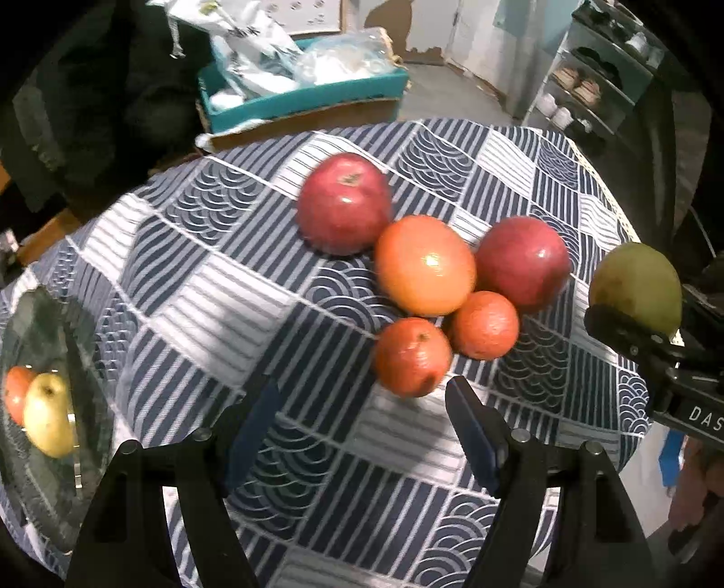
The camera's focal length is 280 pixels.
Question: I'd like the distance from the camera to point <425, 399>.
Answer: The depth is 0.171 m.

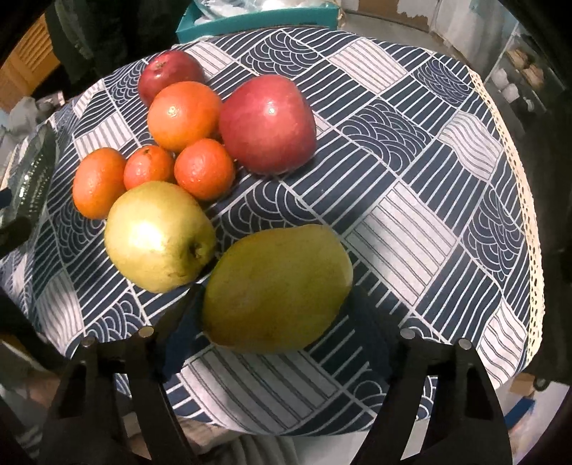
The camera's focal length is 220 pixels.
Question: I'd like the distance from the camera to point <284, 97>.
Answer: The depth is 0.108 m.

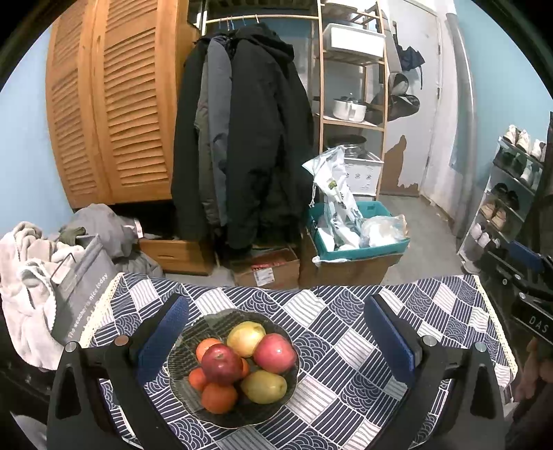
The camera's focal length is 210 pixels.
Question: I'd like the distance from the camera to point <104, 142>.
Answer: The depth is 0.569 m.

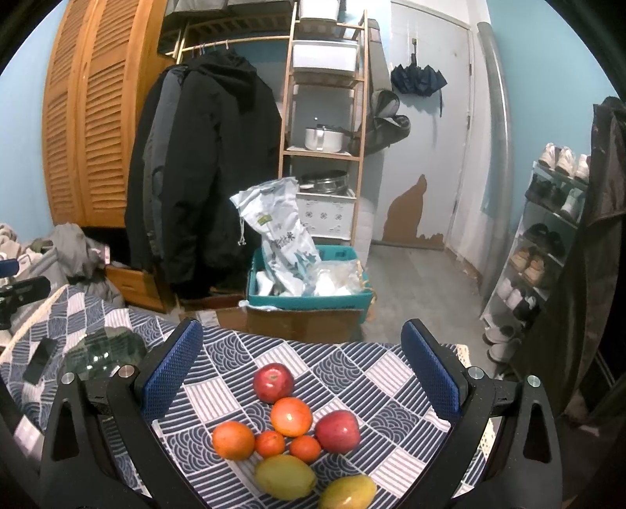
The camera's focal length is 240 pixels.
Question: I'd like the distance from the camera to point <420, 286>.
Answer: The depth is 1.342 m.

